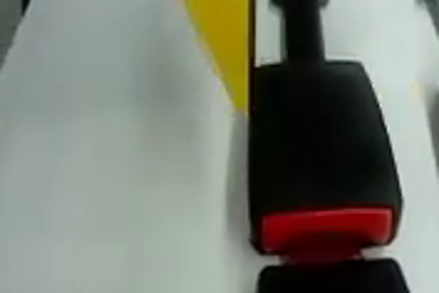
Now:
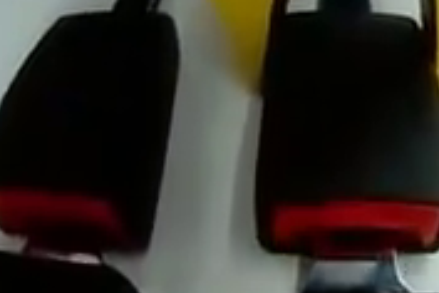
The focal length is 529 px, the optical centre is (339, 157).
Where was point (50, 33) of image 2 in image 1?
[264, 85]
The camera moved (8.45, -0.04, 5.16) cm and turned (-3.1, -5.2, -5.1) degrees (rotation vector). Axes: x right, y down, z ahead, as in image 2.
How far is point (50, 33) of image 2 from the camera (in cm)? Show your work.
In image 1: (264, 85)
Lens distortion: too large to triangulate
Estimated depth ≈ 14.7 cm
